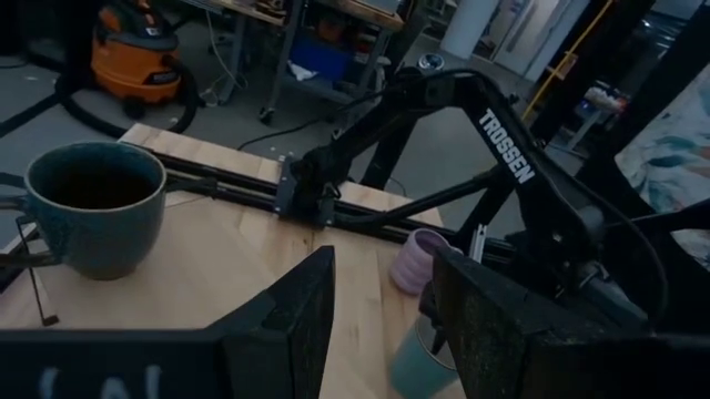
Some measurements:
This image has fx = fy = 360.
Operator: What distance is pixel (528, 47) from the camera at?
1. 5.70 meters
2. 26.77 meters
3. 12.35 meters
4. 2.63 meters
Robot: 1
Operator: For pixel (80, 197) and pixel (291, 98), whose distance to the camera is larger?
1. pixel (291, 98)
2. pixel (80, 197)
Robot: 1
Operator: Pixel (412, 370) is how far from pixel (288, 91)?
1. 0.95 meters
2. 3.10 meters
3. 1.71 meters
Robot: 2
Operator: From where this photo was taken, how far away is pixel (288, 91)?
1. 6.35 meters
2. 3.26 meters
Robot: 2
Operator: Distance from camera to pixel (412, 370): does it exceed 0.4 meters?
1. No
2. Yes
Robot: 2
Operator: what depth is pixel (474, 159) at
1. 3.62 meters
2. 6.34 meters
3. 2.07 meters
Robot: 1
